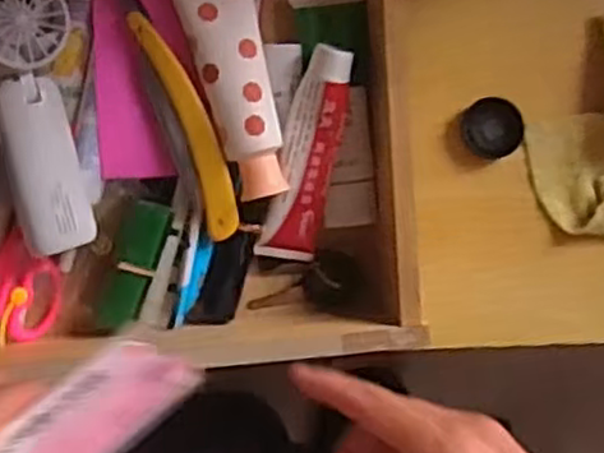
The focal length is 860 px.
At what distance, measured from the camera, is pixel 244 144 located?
49.3 centimetres

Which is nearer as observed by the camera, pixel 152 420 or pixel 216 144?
pixel 152 420

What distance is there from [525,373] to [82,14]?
0.828 meters

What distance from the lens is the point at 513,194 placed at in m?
0.566

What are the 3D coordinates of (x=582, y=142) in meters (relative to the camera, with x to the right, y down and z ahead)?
(0.184, -0.056, 0.564)

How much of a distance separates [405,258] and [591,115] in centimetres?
17.3

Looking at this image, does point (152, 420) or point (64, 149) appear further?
point (64, 149)

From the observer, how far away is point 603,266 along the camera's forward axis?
56.6 centimetres

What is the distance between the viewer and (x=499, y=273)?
56.6cm

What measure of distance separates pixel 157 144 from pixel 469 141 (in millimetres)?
205

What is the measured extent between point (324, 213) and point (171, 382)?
20.0 cm

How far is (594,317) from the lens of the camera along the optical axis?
566 millimetres

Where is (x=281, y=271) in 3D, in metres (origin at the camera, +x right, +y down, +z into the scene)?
(-0.013, 0.026, 0.537)

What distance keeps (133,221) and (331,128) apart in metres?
0.130

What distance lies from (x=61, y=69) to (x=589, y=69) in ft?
1.109

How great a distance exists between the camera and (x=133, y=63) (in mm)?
494

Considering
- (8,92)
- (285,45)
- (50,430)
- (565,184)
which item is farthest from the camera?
(565,184)

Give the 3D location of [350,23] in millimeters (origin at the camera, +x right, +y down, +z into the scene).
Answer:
(30, -126, 520)

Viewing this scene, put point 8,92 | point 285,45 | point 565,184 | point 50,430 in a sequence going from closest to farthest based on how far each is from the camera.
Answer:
point 50,430
point 8,92
point 285,45
point 565,184

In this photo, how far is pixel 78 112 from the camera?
50.4 cm

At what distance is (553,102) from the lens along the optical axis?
1.872 ft

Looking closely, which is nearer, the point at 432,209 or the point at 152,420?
the point at 152,420

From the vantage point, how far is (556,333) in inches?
22.29
